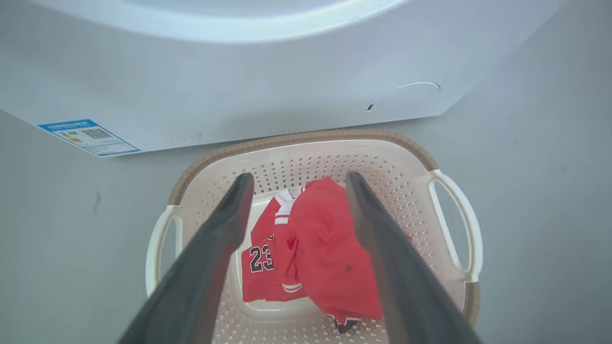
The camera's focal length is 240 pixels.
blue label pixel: x=88, y=137
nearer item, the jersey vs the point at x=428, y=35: the point at x=428, y=35
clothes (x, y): x=324, y=249
